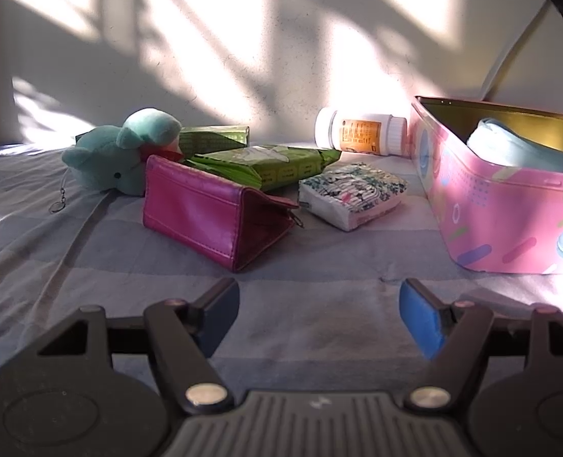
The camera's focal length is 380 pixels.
more distant of the wallet at pixel (220,216) / the point at (225,26):
The point at (225,26).
the point at (122,324) camera distance:
9 centimetres.
the point at (505,296) distance from lens:
19 centimetres.
distance the point at (225,372) to the wallet at pixel (220,216):
10 centimetres.
